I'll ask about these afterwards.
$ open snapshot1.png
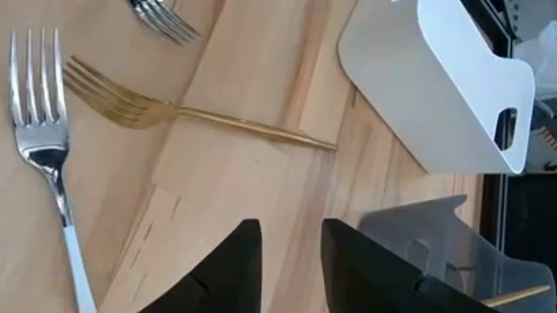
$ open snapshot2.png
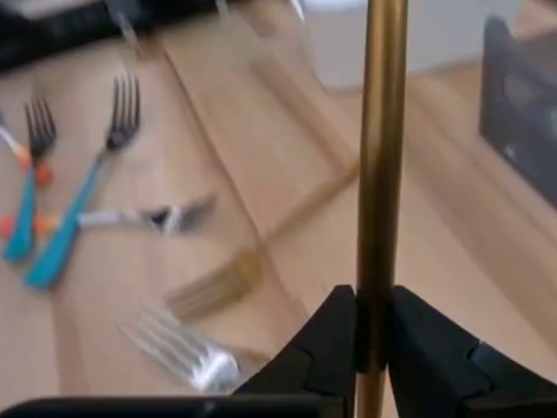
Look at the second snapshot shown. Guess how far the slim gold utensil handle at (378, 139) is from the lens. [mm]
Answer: 90
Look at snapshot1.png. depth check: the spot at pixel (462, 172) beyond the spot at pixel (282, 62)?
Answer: Yep
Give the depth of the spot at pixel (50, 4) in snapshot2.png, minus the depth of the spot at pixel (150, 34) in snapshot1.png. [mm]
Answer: 326
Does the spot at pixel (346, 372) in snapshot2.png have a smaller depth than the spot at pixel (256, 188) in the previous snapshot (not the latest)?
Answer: Yep
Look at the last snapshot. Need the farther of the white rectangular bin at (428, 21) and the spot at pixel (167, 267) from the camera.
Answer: white rectangular bin at (428, 21)
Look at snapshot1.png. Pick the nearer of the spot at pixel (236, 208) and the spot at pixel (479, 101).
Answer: spot at pixel (236, 208)
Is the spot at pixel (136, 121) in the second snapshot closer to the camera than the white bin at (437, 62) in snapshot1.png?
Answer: Nope
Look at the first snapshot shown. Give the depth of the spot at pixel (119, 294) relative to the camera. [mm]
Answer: 225
